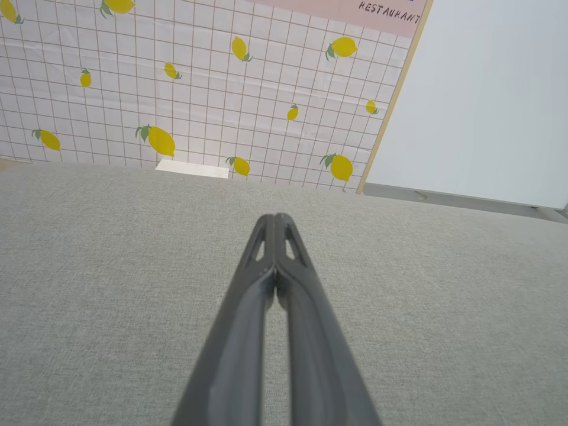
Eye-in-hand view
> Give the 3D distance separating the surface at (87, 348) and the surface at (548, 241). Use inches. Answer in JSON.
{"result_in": 24.7}
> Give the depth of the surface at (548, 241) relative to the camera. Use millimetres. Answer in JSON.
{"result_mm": 475}
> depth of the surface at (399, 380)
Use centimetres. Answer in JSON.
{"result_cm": 21.9}
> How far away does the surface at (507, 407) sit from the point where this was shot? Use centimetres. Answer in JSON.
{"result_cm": 22.0}
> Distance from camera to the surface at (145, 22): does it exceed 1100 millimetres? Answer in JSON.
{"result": false}
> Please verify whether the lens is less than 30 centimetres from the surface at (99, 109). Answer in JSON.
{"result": false}
